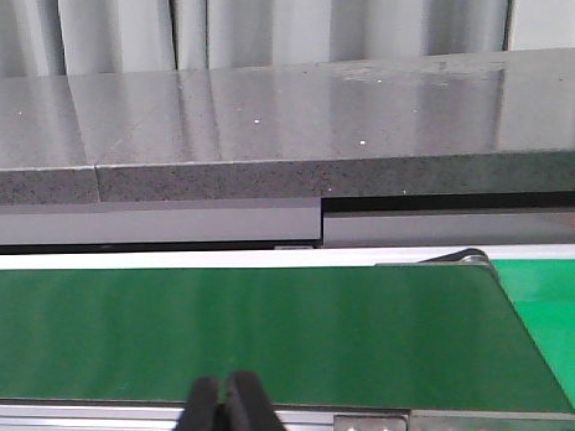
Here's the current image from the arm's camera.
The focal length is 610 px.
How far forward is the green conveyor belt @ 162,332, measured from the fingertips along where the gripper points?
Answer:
about 9.0 inches
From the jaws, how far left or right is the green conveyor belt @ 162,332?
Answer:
left by 1.5 inches
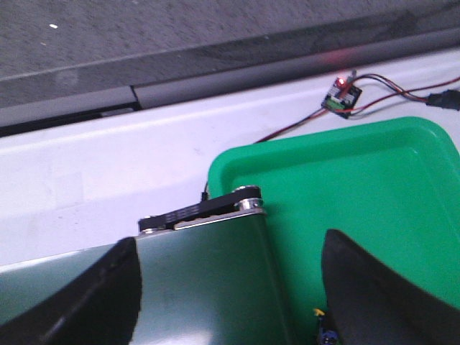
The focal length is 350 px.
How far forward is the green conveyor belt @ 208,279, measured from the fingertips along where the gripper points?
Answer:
about 5.2 inches
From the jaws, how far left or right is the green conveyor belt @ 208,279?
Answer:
left by 0.8 inches
